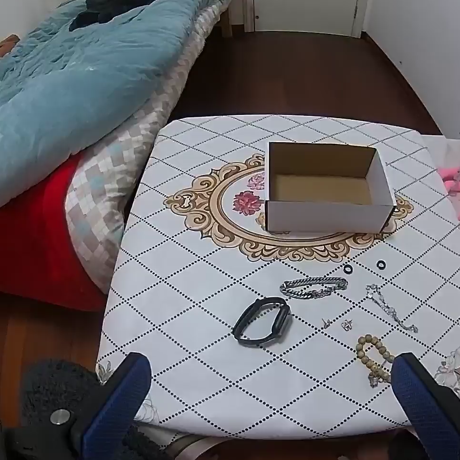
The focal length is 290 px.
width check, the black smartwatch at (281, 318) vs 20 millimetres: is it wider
yep
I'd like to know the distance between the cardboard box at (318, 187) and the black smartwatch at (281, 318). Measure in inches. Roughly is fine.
9 inches
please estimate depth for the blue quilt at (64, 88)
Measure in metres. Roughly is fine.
0.38 metres
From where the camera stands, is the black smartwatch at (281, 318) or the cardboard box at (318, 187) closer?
the black smartwatch
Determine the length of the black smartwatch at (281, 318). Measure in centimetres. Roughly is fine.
8 centimetres
